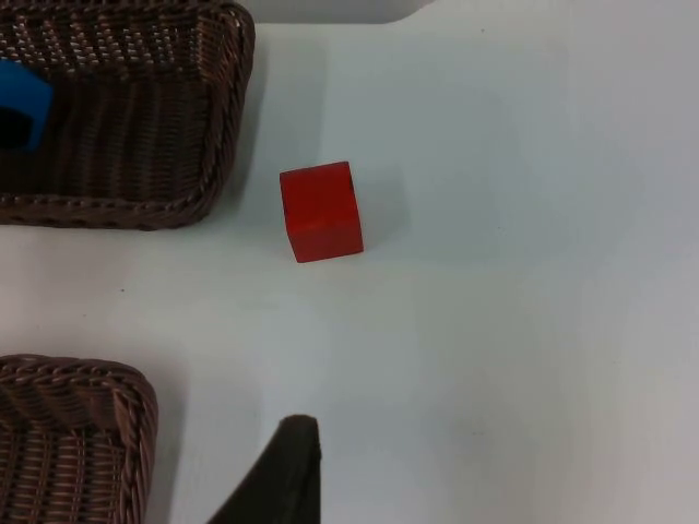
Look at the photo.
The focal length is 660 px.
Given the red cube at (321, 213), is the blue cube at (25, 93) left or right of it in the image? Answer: Left.
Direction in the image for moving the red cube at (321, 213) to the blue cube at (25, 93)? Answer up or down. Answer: Up.
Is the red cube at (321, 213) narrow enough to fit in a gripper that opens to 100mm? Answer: Yes.
